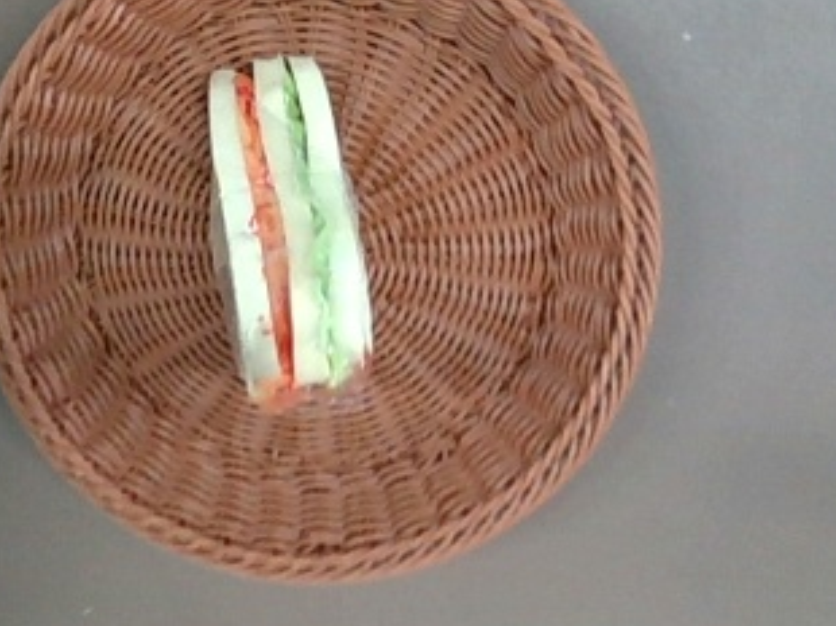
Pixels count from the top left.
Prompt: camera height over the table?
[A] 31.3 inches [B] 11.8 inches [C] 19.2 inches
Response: [C]

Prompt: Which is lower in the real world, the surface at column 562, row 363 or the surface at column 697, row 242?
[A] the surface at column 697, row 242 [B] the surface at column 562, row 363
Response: [A]

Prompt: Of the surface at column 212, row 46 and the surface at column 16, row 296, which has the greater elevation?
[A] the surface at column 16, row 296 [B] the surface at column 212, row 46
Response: [A]

